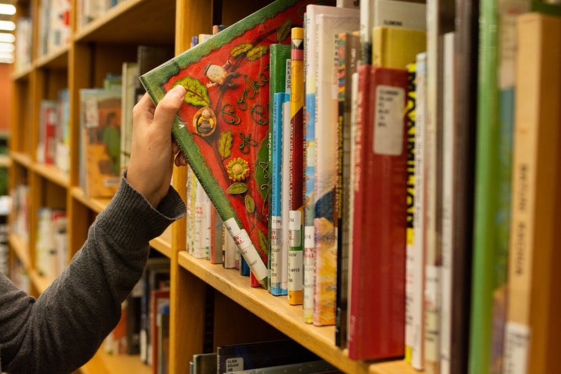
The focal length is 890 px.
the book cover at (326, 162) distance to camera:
32 in
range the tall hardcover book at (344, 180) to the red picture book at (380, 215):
2 in
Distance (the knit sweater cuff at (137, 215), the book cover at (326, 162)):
12 in
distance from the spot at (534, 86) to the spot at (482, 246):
5 in
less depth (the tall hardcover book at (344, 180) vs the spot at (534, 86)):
The spot at (534, 86)
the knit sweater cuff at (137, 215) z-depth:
41 in
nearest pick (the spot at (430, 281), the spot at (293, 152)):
The spot at (430, 281)
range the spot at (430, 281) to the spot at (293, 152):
9 in
